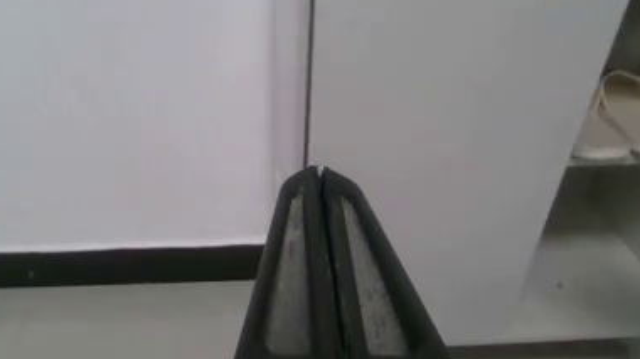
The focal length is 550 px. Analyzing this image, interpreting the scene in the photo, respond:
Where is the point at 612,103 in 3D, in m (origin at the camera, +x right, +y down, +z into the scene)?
(0.339, -0.087, 0.670)

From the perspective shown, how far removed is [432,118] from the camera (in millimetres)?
455

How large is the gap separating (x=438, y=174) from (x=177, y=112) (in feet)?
1.20

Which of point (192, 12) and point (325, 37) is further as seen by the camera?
point (192, 12)

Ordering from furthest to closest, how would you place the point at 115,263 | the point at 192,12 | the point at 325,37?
the point at 115,263
the point at 192,12
the point at 325,37

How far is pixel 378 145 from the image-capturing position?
46.1 cm

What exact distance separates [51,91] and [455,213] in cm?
50.5

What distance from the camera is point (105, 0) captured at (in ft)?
2.04

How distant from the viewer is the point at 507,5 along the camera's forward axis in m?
0.41

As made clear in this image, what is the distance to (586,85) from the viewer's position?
0.46m

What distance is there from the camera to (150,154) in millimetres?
724

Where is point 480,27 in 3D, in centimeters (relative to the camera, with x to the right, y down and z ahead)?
(11.7, -11.1, 41.9)

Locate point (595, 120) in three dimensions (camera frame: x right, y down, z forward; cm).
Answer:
(30.9, -6.6, 64.7)

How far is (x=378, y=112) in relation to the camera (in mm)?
442

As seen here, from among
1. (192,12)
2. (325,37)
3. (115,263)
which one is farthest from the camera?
(115,263)

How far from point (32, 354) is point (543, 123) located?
2.290 feet

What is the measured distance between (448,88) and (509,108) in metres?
0.06

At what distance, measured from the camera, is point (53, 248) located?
0.78 metres

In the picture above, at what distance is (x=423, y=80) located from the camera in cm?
43.5

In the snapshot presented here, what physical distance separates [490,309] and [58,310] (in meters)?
0.60

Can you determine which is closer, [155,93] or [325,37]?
[325,37]

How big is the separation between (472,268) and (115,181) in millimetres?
480
